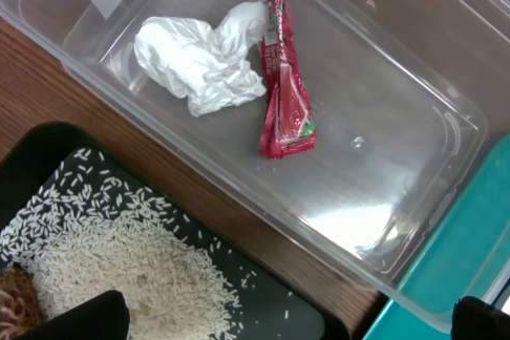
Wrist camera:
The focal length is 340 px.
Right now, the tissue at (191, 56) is 0.185 m from the gripper tips.
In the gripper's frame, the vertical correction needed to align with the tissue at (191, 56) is 0.053 m up.
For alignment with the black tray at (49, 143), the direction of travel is left.
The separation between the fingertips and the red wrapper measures 0.179 m.
